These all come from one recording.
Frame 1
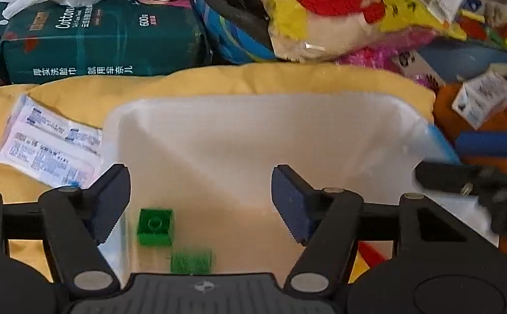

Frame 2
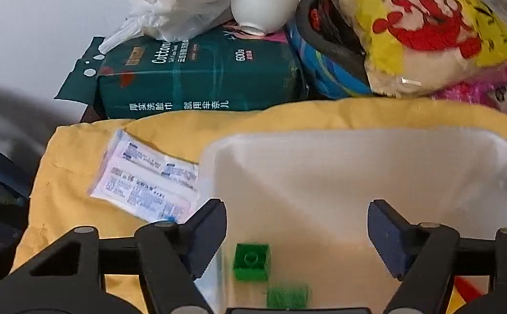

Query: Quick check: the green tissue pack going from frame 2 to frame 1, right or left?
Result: left
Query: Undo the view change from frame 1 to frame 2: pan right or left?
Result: right
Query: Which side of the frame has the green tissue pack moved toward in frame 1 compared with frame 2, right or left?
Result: left
